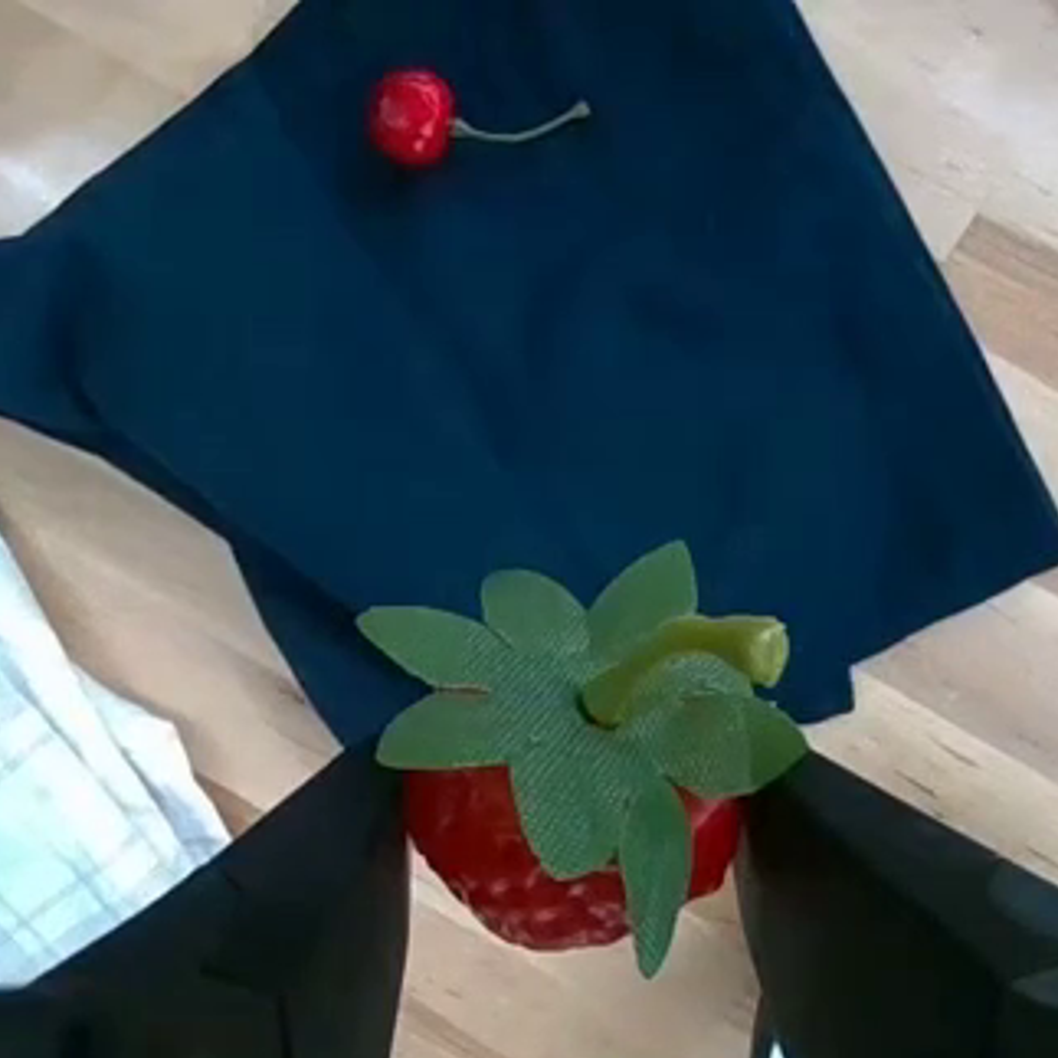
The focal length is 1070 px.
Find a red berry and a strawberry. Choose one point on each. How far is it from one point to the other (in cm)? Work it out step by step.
Red berry: pixel (414, 99), depth: about 25.6 cm
Strawberry: pixel (587, 741), depth: about 9.3 cm
Difference across the image: about 13.4 cm
Depth difference = 25.6 - 9.3 = 16.3 cm
Total distance = sqrt(difference across the image^2 + depth difference^2) = sqrt(13.4^2 + 16.3^2) = 21.1 cm
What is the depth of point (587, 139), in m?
0.267
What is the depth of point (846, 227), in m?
0.263
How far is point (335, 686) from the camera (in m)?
0.300
